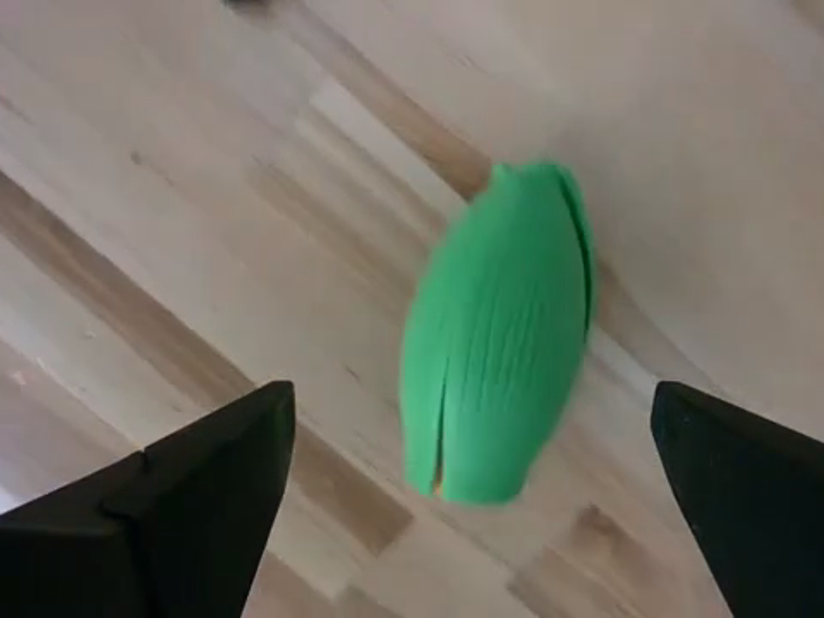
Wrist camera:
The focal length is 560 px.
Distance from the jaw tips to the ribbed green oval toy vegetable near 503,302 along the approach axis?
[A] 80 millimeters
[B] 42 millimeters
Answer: B
